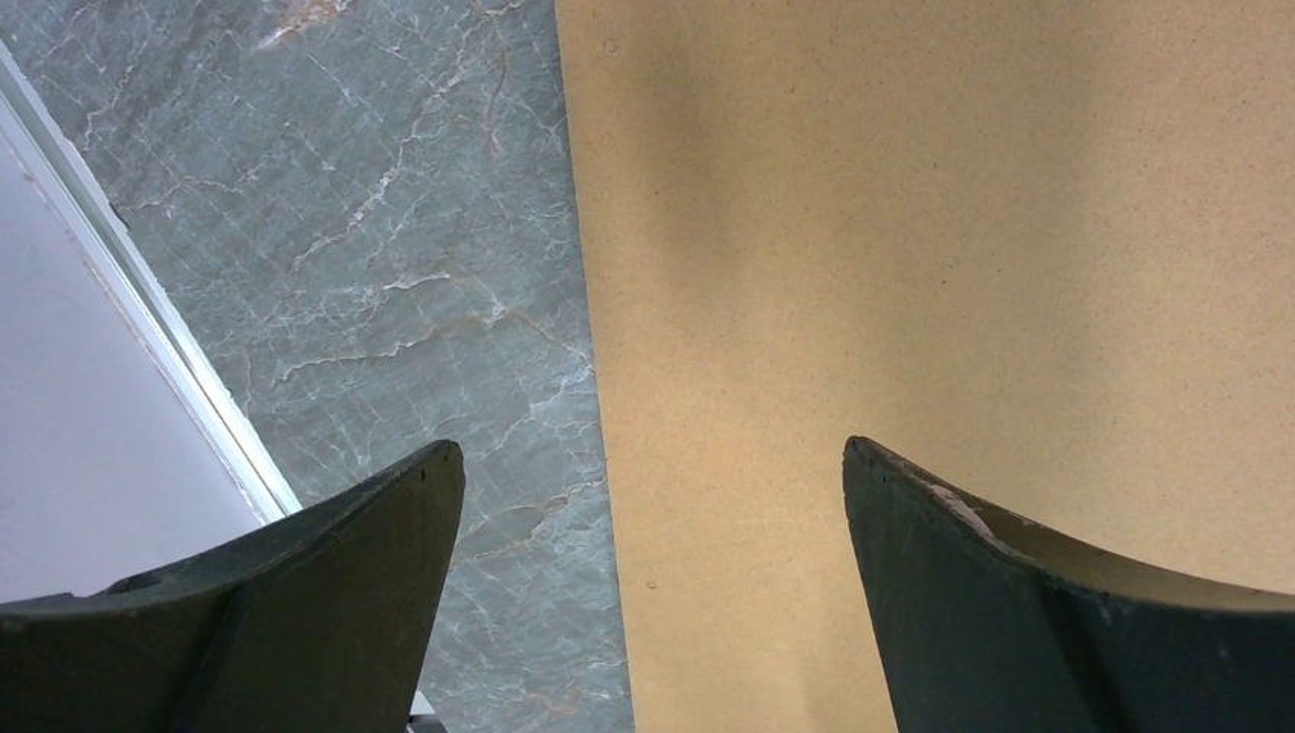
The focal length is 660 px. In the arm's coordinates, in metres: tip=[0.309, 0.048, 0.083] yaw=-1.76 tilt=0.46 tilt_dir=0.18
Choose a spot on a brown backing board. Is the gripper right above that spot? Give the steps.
Brown backing board: at (936, 220)
Where the gripper would land: (689, 331)
Offset right in the picture ≈ 0.069 m
Offset up in the picture ≈ 0.038 m
Picture right, in the arm's axes = (cos(yaw), sin(yaw)) = (cos(-1.76), sin(-1.76)) = (-0.188, -0.982)
Picture up, in the arm's axes = (-sin(yaw), cos(yaw)) = (0.982, -0.188)
Move = offset right × picture right + offset up × picture up = 0.069 × (-0.188, -0.982) + 0.038 × (0.982, -0.188) = (0.024, -0.075) m
Target = tip + move = (0.309, 0.048) + (0.024, -0.075) = (0.333, -0.027) m
Distance to move = √(0.024² + (-0.075)²) = 0.079 m
Lined up (within 0.02 m)? 0.079 ≥ 0.02, so no
